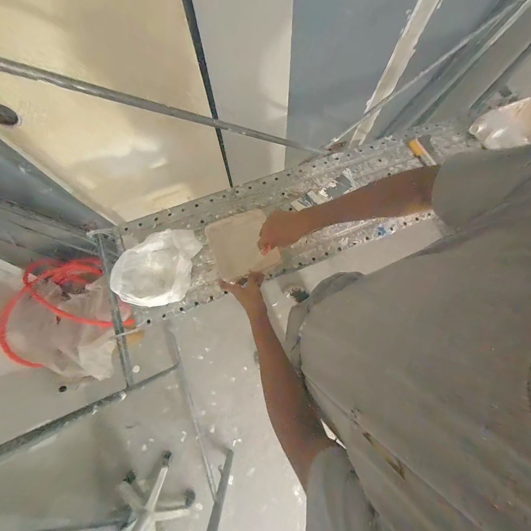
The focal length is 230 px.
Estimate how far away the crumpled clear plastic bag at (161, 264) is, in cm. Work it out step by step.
Edge pixels: (111, 269), (192, 269)
Actual span ≈ 24.4 cm
Span in pixels = 192 − 111 = 81 px
Depth = focal length × actual span ÷ span in pixels = 230 × 24.4 ÷ 81 = 69.3 cm
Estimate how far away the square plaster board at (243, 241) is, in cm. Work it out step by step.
Edge pixels: (217, 272), (279, 251)
Actual span ≈ 21.0 cm
Span in pixels = √((279 − 217)² + (272 − 251)²) = 65 px
Depth = focal length × actual span ÷ span in pixels = 230 × 21.0 ÷ 65 = 74.3 cm
